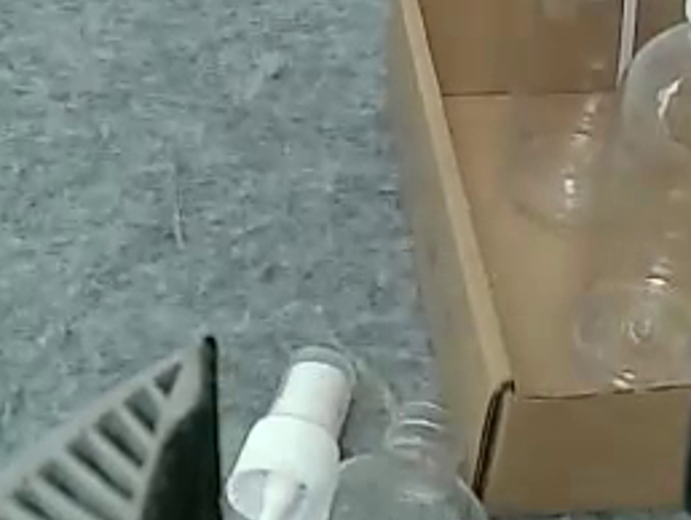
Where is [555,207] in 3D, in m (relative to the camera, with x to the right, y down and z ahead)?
(0.062, -0.015, 0.356)

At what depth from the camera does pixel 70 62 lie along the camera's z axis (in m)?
0.405

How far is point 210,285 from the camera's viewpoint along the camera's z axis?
1.107 feet

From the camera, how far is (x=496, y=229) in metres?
0.354

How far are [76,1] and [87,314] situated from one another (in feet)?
0.488

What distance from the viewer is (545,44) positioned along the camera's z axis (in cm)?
32.2

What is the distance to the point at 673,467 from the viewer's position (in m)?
0.276

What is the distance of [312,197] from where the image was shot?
1.187ft

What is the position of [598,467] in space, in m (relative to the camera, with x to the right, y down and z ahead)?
(0.056, 0.046, 0.273)

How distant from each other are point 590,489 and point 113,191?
167 millimetres

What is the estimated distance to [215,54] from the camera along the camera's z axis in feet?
1.339

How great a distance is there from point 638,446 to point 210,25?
0.739 feet

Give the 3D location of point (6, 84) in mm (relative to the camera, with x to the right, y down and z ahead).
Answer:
(-112, -58, 397)

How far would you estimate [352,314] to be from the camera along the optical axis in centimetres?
33.0

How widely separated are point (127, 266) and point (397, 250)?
0.077 metres

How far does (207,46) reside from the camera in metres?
0.412
